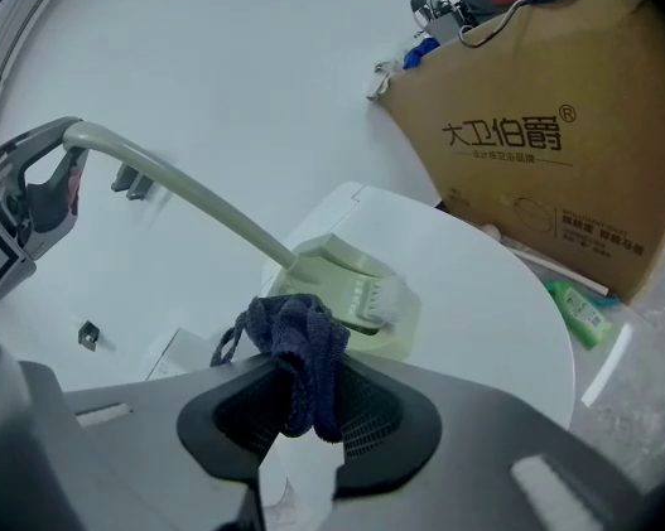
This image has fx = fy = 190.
From the camera's point of view, which is nearer: the surface at (326,363) or the toilet brush at pixel (355,286)?
surface at (326,363)
How far is the closed white toilet lid at pixel (486,295) from me, looking through this camera (mm)? Number only.
160
In this image, which is closer: the surface at (331,256) or the surface at (432,183)?
surface at (331,256)
is the surface at (170,259) behind the surface at (358,303) depth-wise
Yes.
The surface at (417,329) and the surface at (258,231): which one is nearer to the camera?
surface at (258,231)
What's the distance between the closed white toilet lid at pixel (486,295) and the toilet brush at pixel (355,286) (mm)? Number only.
129
